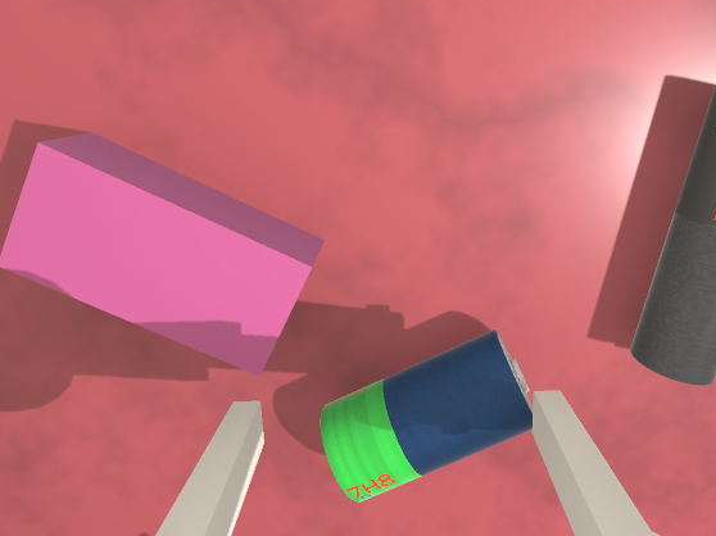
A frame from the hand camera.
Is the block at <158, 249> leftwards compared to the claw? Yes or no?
Yes
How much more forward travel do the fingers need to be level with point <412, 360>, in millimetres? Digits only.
26
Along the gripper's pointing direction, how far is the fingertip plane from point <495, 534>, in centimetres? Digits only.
2.7
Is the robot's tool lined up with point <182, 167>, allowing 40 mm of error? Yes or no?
No
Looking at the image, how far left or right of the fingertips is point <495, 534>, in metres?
0.030 to the right
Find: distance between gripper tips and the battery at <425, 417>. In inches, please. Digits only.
0.3
